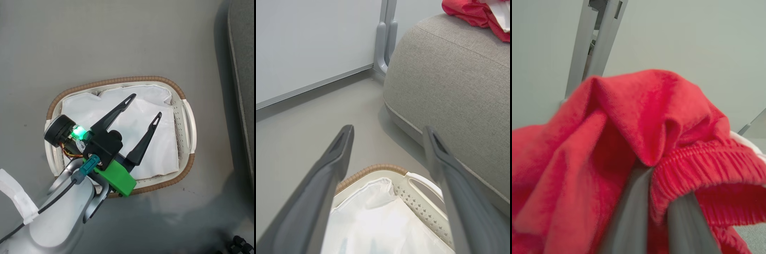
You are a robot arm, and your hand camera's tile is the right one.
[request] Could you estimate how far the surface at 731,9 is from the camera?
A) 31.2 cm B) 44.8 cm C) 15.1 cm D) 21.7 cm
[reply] B) 44.8 cm
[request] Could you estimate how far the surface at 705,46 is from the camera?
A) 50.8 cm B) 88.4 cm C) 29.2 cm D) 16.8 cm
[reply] A) 50.8 cm
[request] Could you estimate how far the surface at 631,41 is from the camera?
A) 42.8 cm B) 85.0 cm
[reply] A) 42.8 cm
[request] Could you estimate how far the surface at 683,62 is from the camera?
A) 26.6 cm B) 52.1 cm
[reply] B) 52.1 cm
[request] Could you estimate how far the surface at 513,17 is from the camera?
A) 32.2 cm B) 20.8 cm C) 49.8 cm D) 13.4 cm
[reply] A) 32.2 cm
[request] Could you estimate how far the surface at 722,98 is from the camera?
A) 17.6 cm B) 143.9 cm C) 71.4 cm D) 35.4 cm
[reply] C) 71.4 cm
